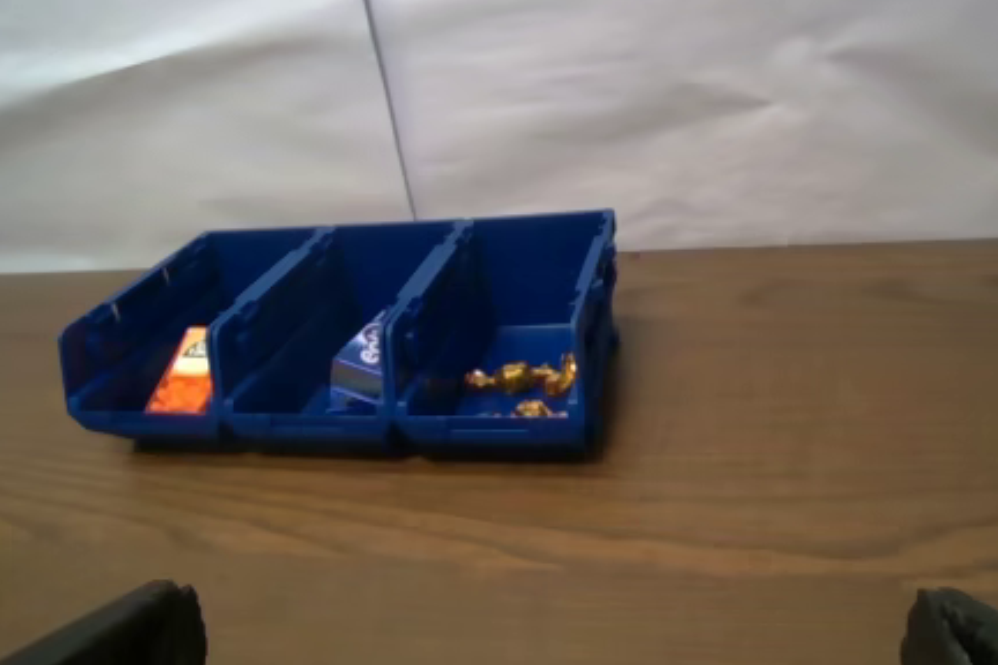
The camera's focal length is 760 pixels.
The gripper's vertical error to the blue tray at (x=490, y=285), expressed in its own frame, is 12.2 centimeters down.
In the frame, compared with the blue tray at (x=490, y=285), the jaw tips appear lower.
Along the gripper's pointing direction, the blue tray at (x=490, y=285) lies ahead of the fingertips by 39.2 centimeters.
